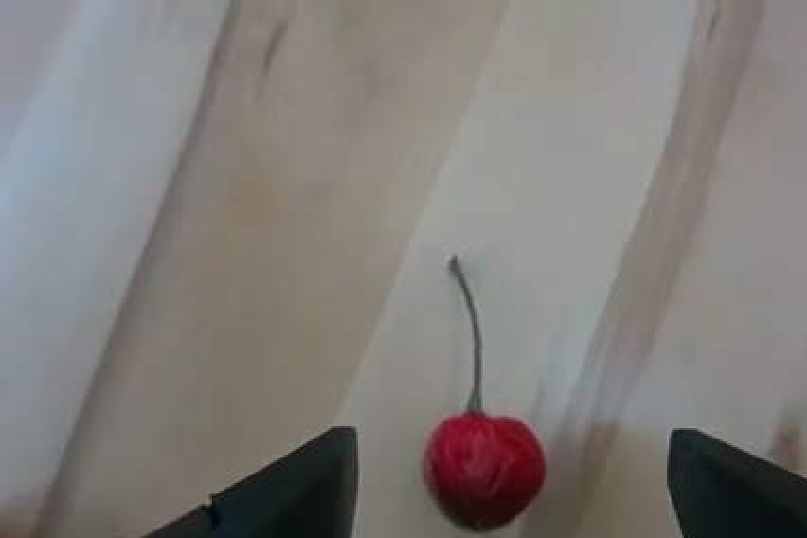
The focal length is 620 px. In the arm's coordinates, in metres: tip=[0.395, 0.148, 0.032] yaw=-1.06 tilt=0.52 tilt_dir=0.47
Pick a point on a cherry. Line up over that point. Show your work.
Cherry: pixel (484, 466)
Where the gripper would land: (515, 454)
Error right in the picture ~ -0.006 m
Error up in the picture ~ -0.002 m
Picture right, in the arm's axes = (cos(yaw), sin(yaw)) = (cos(-1.06), sin(-1.06)) = (0.489, -0.872)
Picture up, in the arm's axes = (-sin(yaw), cos(yaw)) = (0.872, 0.489)
Move = error right * picture right + error up * picture up = -0.006 * (0.489, -0.872) + (-0.002) * (0.872, 0.489) = (-0.005, 0.004) m
Target = tip + move = (0.395, 0.148) + (-0.005, 0.004) = (0.390, 0.152) m
Length of the move = sqrt((-0.005)**2 + 0.004**2) = 0.006 m
Lined up already (within 0.02 m)? 0.006 < 0.02, so yes
